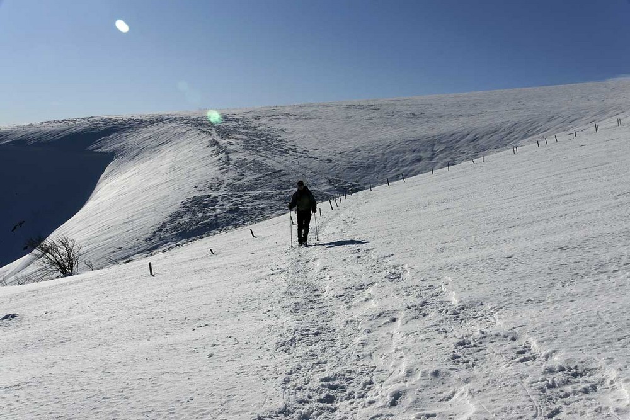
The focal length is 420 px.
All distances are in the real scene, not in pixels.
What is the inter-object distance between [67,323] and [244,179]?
28.1m

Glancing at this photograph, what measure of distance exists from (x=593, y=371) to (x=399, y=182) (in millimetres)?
23201

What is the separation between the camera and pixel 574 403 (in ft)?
9.64

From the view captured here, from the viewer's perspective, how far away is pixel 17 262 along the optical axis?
1216 inches

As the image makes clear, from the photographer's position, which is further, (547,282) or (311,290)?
(311,290)

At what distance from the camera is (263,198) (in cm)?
3048

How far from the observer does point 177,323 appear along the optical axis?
5.60 m

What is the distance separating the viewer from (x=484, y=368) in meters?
3.54

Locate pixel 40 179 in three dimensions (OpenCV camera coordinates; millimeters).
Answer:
(-35865, -4026, 54438)

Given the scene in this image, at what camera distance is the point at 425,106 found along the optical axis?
62.2m

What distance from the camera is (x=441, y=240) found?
8.16 meters

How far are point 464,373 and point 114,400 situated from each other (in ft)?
9.96

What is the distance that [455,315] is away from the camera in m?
4.61

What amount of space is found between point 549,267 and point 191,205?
26.9m

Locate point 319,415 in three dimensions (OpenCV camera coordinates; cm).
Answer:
(4, 162, 328)

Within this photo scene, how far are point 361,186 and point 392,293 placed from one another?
92.2ft

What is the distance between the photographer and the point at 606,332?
3662 mm

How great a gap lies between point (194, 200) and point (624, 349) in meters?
29.4

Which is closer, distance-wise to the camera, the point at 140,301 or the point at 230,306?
the point at 230,306

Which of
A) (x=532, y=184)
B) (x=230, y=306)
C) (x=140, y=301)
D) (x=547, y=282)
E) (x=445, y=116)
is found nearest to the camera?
(x=547, y=282)

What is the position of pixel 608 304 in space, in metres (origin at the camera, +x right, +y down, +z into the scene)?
(2.92, 0.94, 4.15)

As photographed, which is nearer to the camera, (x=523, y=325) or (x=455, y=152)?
(x=523, y=325)

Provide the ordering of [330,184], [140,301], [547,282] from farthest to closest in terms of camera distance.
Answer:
1. [330,184]
2. [140,301]
3. [547,282]
